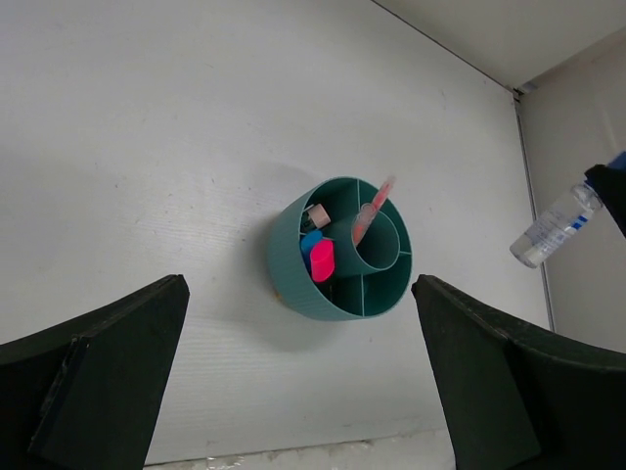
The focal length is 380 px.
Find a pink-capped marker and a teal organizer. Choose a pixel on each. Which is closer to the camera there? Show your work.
Pink-capped marker: pixel (323, 254), depth ≈ 33.7 cm
Teal organizer: pixel (377, 294), depth ≈ 43.1 cm
Compare the depths: 33.7 < 43.1
Closer: pink-capped marker
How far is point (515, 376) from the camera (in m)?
0.076
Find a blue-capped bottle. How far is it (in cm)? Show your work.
Location: (579, 203)
Edges: (544, 211), (568, 237)
Span in the image = √((568 - 544)² + (237 - 211)²) = 35 px
Actual span ≈ 3.1 cm
Distance from the camera = focal length · actual span / span in the image = 380 · 3.1 / 35 = 33.7 cm
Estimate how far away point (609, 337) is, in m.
0.715
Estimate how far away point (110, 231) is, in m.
0.354
